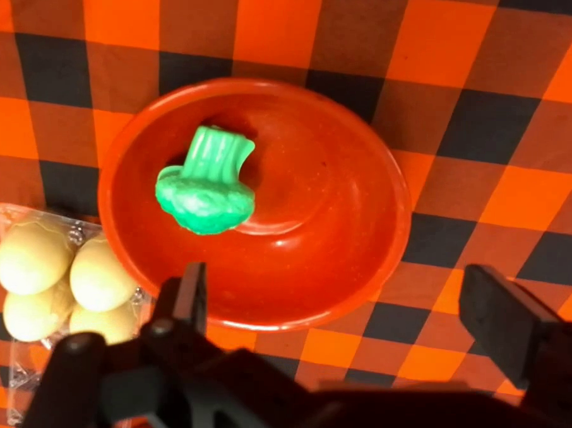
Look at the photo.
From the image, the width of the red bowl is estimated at 6.2 inches.
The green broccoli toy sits 9.5 inches from the camera.
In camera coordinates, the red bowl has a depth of 10.6 inches.
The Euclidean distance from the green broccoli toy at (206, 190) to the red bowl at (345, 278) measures 3.8 inches.
